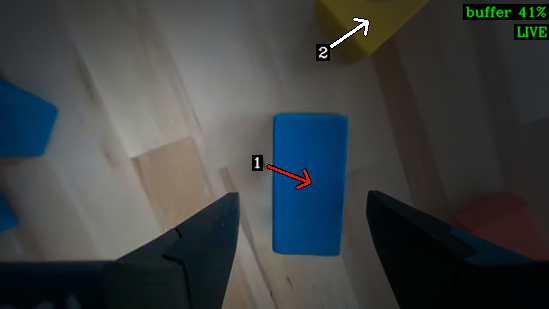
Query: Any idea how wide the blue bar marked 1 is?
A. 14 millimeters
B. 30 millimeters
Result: B.
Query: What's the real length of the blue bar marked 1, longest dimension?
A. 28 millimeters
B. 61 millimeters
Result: B.
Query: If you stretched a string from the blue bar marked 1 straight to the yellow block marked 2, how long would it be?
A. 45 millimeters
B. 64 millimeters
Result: B.
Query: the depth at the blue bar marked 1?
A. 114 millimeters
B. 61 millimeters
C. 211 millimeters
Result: A.
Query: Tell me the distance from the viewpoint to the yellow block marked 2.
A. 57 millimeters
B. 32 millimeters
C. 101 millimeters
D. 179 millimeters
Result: C.
